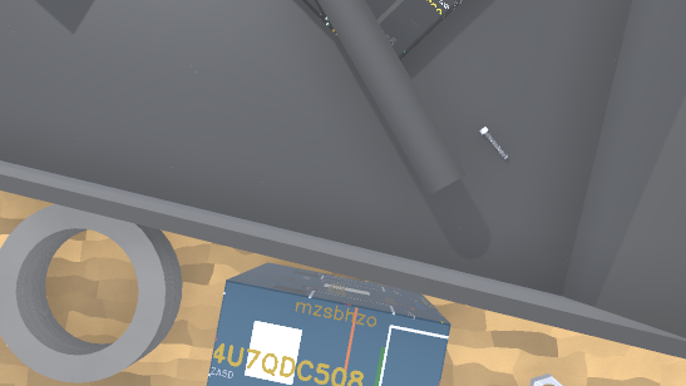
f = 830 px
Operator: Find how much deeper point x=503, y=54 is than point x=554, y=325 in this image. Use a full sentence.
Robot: Point x=503, y=54 is farther from the camera than point x=554, y=325 by 22.2 cm.
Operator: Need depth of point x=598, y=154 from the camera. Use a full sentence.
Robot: The camera sees point x=598, y=154 at a depth of 51.9 cm.
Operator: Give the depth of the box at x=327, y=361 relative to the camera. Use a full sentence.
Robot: By my estimate, the box at x=327, y=361 is 35.3 cm from the camera.
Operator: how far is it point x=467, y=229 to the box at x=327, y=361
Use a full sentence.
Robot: Taking depth into account, point x=467, y=229 and the box at x=327, y=361 are 19.8 cm apart.
